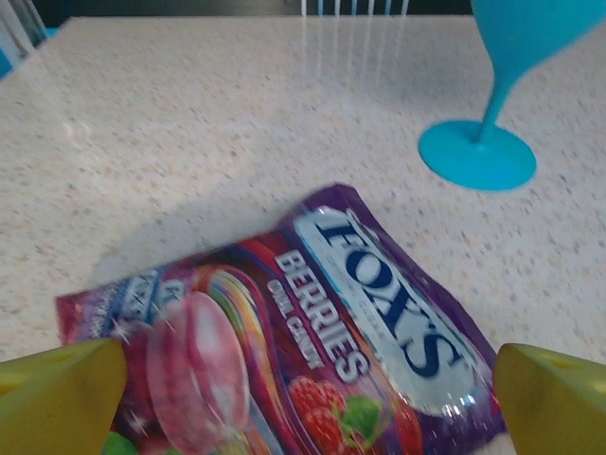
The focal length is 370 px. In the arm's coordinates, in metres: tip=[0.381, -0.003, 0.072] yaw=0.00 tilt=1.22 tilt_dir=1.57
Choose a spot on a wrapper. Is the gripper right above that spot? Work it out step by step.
Wrapper: pixel (312, 332)
Spot straight below the gripper: (307, 403)
Gap right in the picture ≈ 0.002 m
Gap up in the picture ≈ 0.023 m
Picture right, in the arm's axes = (cos(yaw), sin(yaw)) = (cos(0.00), sin(0.00)) = (1.000, 0.000)
Picture up, in the arm's axes = (-sin(yaw), cos(yaw)) = (0.000, 1.000)
Move = gap right × picture right + gap up × picture up = 0.002 × (1.000, 0.000) + 0.023 × (0.000, 1.000) = (0.002, 0.023) m
Goal = tip + move = (0.381, -0.003) + (0.002, 0.023) = (0.383, 0.020) m
Distance to move = √(0.002² + 0.023²) = 0.023 m
Lined up (within 0.02 m)? 0.023 ≥ 0.02, so no
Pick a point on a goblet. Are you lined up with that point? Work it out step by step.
Goblet: pixel (478, 156)
Spot straight below the gripper: (307, 403)
Gap right in the picture ≈ 0.110 m
Gap up in the picture ≈ 0.158 m
Picture right, in the arm's axes = (cos(yaw), sin(yaw)) = (cos(0.00), sin(0.00)) = (1.000, 0.000)
Picture up, in the arm's axes = (-sin(yaw), cos(yaw)) = (0.000, 1.000)
Move = gap right × picture right + gap up × picture up = 0.110 × (1.000, 0.000) + 0.158 × (0.000, 1.000) = (0.110, 0.158) m
Goal = tip + move = (0.381, -0.003) + (0.110, 0.158) = (0.491, 0.155) m
Distance to move = √(0.110² + 0.158²) = 0.193 m
Lined up (within 0.02 m)? 0.193 ≥ 0.02, so no
